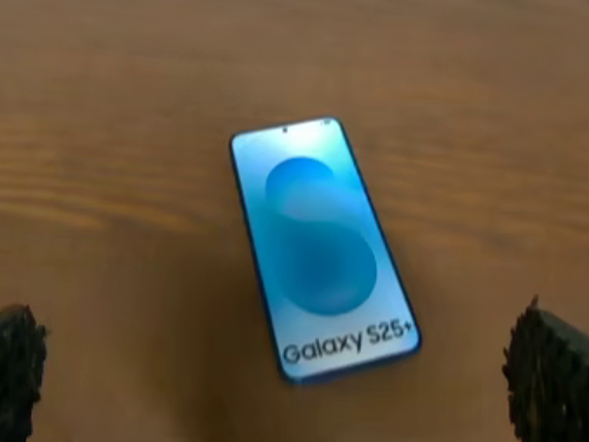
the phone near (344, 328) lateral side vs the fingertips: Right
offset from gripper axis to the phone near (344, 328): Right by 0.033 metres, down by 0.143 metres
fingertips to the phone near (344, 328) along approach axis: 0.147 metres
